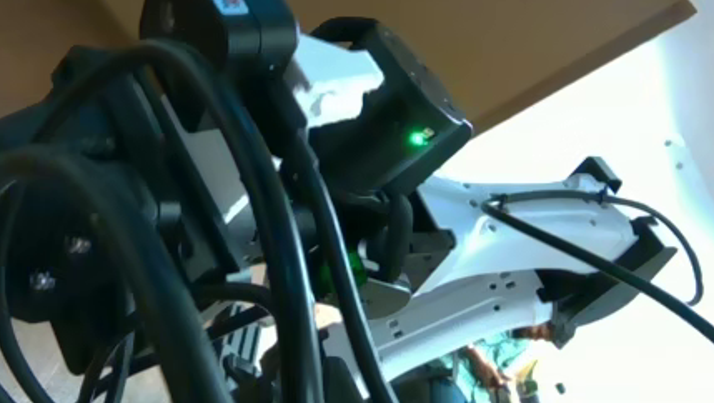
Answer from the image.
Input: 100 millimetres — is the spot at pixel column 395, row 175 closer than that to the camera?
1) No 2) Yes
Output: 1
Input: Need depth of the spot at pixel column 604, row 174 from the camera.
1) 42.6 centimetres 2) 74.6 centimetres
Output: 1
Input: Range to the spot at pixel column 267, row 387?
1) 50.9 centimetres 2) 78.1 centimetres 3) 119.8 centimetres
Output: 1
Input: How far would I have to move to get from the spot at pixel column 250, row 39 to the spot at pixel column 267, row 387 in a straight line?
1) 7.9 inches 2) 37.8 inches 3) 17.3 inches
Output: 3
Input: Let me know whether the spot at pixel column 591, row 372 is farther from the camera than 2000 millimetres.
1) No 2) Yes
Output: 2
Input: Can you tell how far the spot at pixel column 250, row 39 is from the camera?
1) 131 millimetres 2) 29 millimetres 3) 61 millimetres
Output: 1
